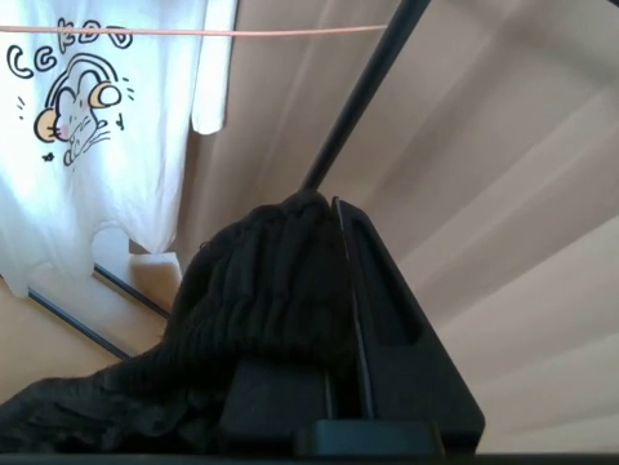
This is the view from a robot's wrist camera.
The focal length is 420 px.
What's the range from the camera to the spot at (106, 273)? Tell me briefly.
The depth of the spot at (106, 273) is 46.9 inches.
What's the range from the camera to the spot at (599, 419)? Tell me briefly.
The depth of the spot at (599, 419) is 35.3 inches.
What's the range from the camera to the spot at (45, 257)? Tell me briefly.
The depth of the spot at (45, 257) is 32.6 inches.
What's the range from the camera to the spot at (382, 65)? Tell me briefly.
The depth of the spot at (382, 65) is 13.7 inches.
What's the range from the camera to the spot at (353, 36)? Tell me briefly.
The depth of the spot at (353, 36) is 22.6 inches.
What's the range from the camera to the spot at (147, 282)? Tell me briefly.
The depth of the spot at (147, 282) is 49.7 inches.
